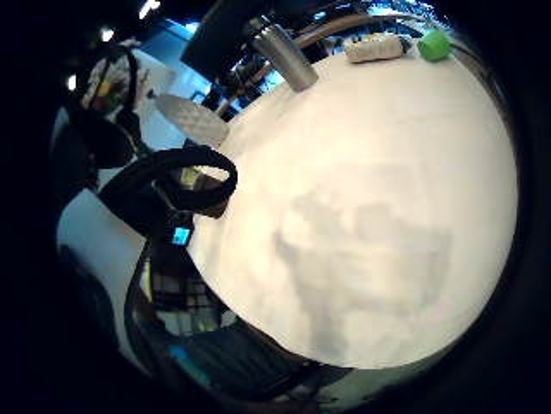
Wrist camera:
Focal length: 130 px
How far back from the lens is the point at (235, 247) (inches)? Answer: 11 inches.
What distance separates the point at (300, 114) from the camera (inches)? Answer: 11 inches.
The point at (357, 288) vs the point at (279, 219), which is nearer the lens? Answer: The point at (357, 288).
